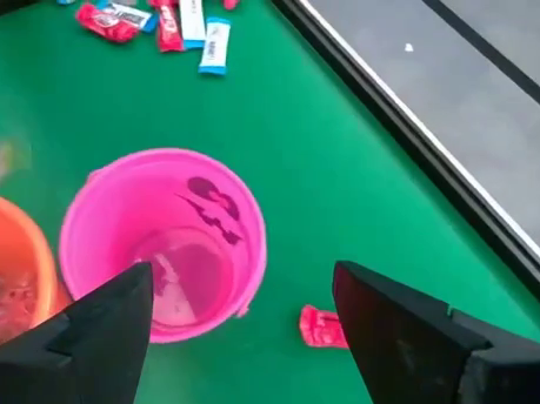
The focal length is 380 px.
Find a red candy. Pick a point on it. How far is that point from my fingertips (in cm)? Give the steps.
Where the fingertips would meet: at (250, 277), depth ≈ 10.9 cm
Red candy: at (322, 329), depth ≈ 34.1 cm
Ahead = object depth - fingertip depth = 34.1 - 10.9 = 23.2 cm
Right of the fingertips ≈ 8.7 cm
Down from the fingertips ≈ 8.6 cm
Straight-line distance = √(ahead² + right² + down²) = √(23.2² + 8.7² + 8.6²) = 26.2 cm
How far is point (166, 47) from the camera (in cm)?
50.0
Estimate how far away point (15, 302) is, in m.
0.315
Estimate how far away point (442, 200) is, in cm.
40.8
